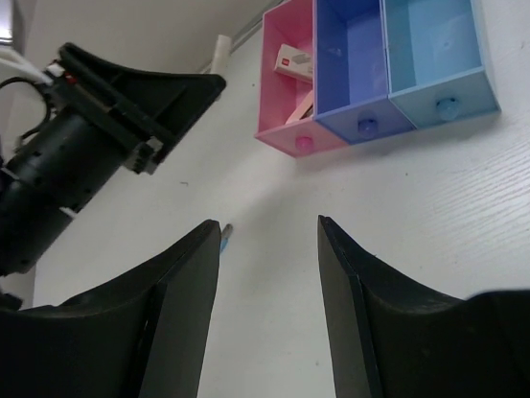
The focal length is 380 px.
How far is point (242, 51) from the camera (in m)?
0.58
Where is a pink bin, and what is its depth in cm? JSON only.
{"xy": [287, 23], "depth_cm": 46.4}
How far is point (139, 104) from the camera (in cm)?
28.2
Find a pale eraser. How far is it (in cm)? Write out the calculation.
Position in the image: (293, 63)
Endpoints: (291, 76), (300, 50)
Span in the image = √((300 - 291)² + (76 - 50)²) = 28 px
Physical span ≈ 3.3 cm
Depth = focal length × physical span / span in the image = 380 × 3.3 / 28 = 44.8 cm
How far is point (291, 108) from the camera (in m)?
0.47
